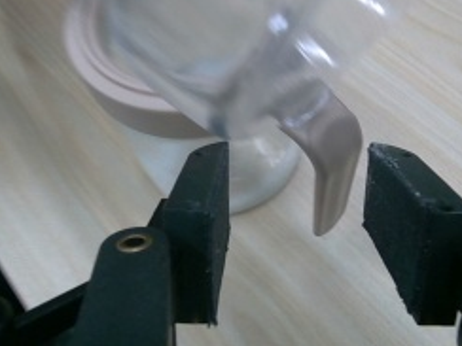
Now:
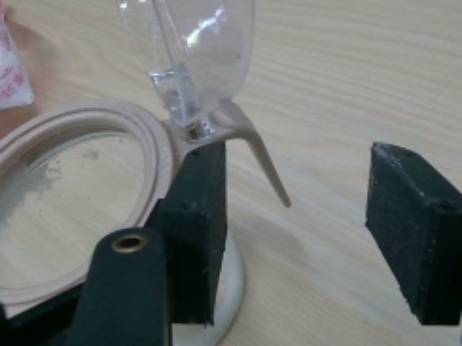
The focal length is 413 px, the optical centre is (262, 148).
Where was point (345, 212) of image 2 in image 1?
out of view
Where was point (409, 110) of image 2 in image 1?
out of view
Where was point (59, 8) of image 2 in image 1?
out of view
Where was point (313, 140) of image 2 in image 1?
out of view
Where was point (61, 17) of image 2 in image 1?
out of view
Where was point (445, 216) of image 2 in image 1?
on the gripper
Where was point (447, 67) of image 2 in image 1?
out of view
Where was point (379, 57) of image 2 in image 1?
out of view
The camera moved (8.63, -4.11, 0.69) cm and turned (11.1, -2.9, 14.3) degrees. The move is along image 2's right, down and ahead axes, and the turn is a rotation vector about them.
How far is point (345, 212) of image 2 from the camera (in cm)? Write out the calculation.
Match in image 1: out of view, so can't triangulate
Depth ~ 20.4 cm
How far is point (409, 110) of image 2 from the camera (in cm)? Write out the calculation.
Match in image 1: out of view, so can't triangulate
Depth ~ 23.4 cm
